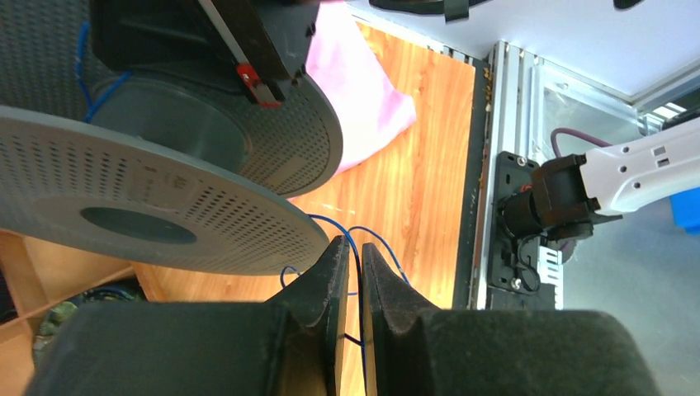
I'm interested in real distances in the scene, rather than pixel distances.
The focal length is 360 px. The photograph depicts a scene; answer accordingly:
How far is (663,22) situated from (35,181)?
2.415ft

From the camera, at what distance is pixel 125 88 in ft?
0.54

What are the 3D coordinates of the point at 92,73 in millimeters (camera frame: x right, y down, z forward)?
(-125, -61, 166)

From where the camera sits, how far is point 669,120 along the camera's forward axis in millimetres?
668

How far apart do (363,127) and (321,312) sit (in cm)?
39.9

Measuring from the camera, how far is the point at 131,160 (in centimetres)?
10.9

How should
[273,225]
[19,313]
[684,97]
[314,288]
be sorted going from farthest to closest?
[684,97] → [19,313] → [273,225] → [314,288]

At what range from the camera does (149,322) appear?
33mm

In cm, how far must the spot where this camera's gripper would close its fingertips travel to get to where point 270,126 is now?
8.5

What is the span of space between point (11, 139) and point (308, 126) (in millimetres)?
117

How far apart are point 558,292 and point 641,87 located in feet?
1.42

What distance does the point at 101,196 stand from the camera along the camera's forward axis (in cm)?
14.0

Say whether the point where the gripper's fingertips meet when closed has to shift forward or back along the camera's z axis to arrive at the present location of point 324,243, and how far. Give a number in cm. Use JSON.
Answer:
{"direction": "forward", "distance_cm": 2.1}

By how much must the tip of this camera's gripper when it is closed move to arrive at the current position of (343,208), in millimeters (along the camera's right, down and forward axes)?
(-15, -10, 288)

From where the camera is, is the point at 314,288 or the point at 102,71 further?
the point at 102,71

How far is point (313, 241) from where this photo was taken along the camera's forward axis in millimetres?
168

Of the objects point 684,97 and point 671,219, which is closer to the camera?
point 671,219

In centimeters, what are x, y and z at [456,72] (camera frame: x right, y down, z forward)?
(15.6, -20.2, 55.4)

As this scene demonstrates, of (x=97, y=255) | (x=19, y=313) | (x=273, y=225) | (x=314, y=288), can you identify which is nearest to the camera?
(x=314, y=288)

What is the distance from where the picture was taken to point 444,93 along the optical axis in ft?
1.75

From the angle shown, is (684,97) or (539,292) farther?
(684,97)

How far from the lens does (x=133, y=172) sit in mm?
117

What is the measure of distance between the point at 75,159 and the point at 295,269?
133 millimetres

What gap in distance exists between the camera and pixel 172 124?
6.63 inches

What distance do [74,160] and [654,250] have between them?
723 millimetres

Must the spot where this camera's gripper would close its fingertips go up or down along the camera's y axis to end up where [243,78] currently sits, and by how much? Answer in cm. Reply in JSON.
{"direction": "up", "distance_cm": 5.9}

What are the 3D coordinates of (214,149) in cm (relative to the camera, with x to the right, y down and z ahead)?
(-7.3, -2.7, 18.4)
